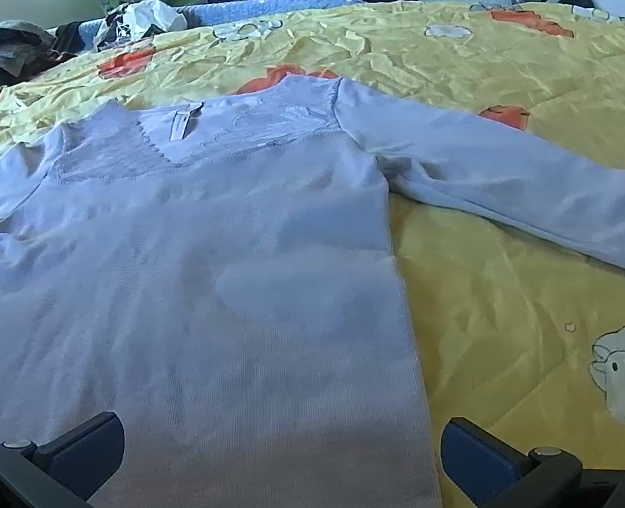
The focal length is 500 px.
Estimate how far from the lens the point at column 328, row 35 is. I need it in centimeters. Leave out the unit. 60.4
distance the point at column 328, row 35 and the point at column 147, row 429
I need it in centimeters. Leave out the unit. 56.1
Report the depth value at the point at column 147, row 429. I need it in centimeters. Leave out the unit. 17.6
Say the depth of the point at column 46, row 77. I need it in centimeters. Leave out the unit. 69.7
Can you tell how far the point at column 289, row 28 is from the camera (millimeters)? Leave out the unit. 658
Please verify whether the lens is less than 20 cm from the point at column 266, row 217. No.
